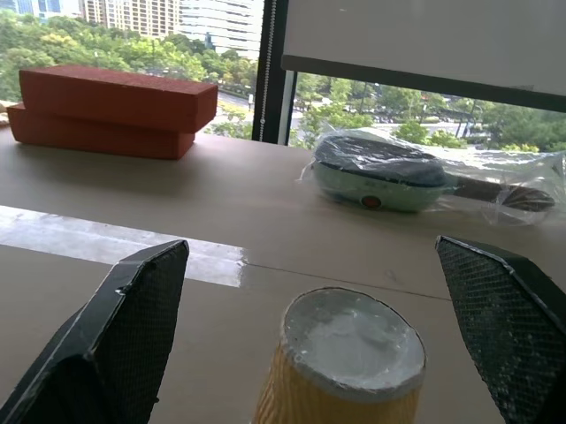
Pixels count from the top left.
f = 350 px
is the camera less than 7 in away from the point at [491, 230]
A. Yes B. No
B
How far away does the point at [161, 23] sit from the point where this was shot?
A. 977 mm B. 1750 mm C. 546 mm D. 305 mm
A
